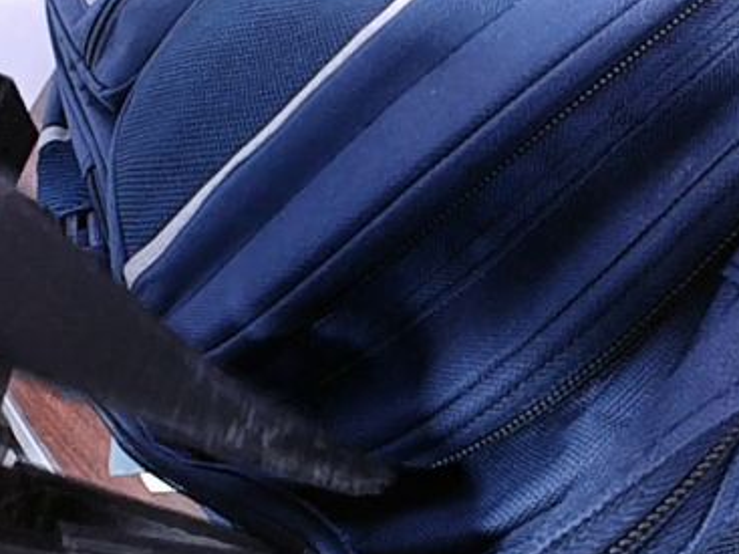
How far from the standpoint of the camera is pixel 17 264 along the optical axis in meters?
0.08

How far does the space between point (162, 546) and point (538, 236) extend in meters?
0.08

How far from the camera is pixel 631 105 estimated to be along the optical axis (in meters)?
0.11

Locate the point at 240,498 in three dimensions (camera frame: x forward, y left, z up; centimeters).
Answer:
(11.5, 2.3, -3.9)

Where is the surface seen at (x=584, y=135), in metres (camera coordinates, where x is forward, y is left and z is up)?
(0.111, -0.036, 0.025)

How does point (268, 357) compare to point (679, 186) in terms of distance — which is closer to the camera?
point (679, 186)

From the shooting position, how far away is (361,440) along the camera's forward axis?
0.12m

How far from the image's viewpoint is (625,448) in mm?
89

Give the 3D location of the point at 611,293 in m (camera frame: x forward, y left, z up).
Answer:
(0.105, -0.039, -0.002)

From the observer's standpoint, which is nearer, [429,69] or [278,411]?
[278,411]

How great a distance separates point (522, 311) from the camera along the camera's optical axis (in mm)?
111

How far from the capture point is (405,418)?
0.12 meters

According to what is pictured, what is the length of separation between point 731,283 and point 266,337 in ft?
0.28

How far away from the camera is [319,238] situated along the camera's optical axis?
12.5 centimetres

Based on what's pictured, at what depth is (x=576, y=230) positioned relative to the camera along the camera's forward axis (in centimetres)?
11.0

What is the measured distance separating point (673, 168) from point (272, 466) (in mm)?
78

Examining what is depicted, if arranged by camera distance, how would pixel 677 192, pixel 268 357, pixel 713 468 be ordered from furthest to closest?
pixel 268 357 > pixel 677 192 > pixel 713 468

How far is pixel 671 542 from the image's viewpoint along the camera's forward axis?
0.263ft

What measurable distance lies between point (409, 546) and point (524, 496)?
22 mm

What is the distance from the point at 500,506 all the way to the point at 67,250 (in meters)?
0.08

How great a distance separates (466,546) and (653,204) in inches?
2.53

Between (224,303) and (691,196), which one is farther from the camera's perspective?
(224,303)

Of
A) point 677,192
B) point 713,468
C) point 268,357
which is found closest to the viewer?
point 713,468
